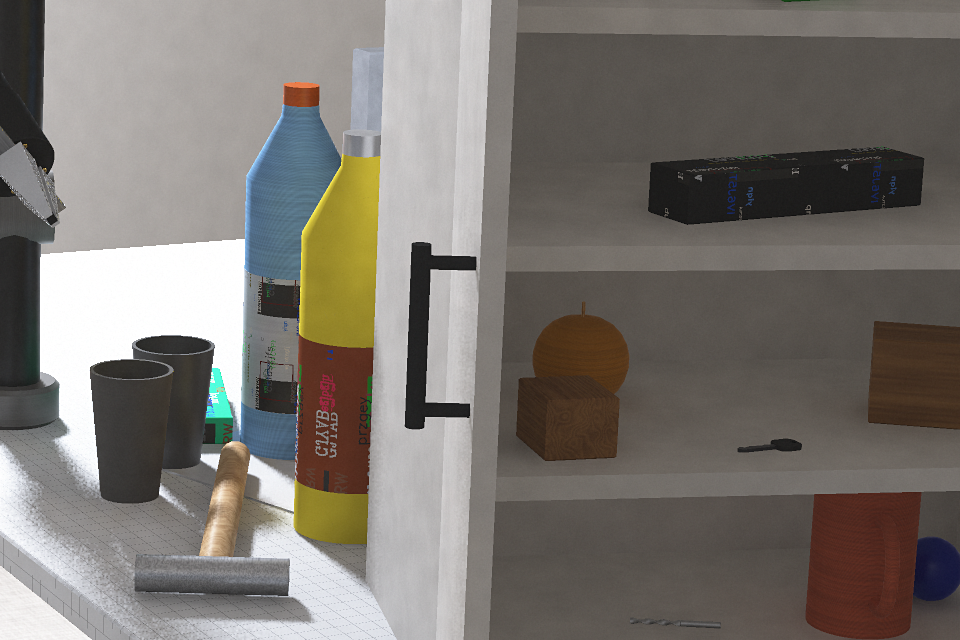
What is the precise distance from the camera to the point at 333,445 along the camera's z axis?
7.065 ft

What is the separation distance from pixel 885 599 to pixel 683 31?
436 mm

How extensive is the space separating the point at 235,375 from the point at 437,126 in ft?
2.87

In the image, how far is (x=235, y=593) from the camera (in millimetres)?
2040

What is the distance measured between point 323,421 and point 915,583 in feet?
1.51

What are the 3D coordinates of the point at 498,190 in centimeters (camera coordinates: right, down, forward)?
(1.0, -6.9, 150.9)

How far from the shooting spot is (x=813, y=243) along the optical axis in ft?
5.92

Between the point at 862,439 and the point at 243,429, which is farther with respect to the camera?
the point at 243,429

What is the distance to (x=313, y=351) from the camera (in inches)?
84.53

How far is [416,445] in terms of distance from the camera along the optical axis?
189.8 centimetres

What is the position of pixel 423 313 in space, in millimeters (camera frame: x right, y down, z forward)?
(-31, -4, 1547)

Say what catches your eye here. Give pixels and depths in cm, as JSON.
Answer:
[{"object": "hammer", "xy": [217, 546], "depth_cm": 207.0}]

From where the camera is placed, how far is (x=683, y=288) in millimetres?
2091

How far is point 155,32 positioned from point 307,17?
1.699 feet

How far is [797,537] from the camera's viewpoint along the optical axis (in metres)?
2.16

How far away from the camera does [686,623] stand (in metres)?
1.98

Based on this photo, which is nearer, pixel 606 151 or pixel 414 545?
pixel 414 545

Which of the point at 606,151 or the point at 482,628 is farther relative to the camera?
the point at 606,151
